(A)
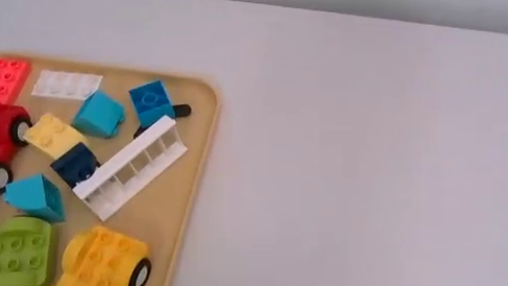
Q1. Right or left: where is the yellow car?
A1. Left.

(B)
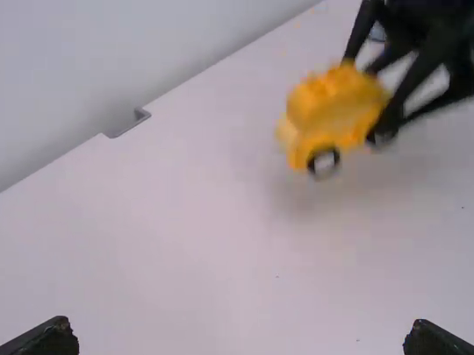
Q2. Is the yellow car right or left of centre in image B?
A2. Right.

